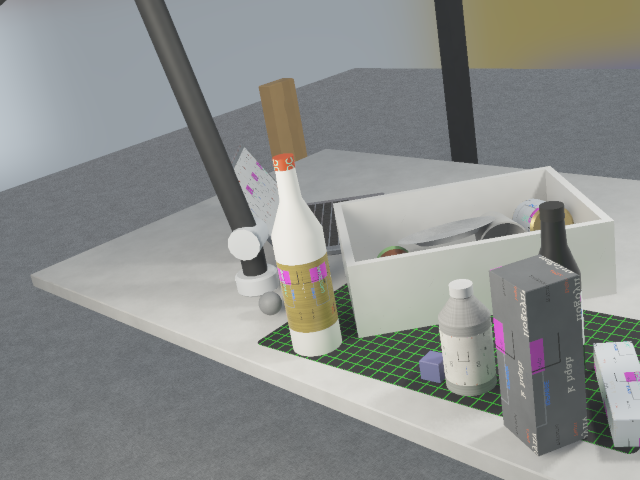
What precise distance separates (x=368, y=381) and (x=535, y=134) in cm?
364.2

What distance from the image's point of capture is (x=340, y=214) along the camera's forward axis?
1.437 meters

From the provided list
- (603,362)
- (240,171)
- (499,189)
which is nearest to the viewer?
(603,362)

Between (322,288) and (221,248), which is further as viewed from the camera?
(221,248)

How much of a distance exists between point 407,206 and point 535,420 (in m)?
0.642

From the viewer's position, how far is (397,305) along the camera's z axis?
124.5 cm

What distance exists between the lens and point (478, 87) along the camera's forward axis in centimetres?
583.8

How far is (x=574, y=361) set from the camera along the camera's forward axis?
2.979ft

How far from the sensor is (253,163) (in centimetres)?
179.8

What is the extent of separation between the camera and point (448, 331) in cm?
104.4

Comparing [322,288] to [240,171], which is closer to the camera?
[322,288]

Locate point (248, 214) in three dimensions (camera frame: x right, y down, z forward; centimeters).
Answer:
(-12.5, -4.4, 143.5)

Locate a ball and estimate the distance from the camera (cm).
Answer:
(270, 303), 136.4 cm

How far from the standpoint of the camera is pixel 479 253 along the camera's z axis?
1.223 m

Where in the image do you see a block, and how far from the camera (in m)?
(432, 367), 1.102 m

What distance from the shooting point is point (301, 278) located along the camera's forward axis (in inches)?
46.65

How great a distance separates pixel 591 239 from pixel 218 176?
2.012ft

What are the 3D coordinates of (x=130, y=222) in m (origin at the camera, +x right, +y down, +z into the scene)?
(-0.976, -0.090, 4.240)

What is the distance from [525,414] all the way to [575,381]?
6.7 centimetres
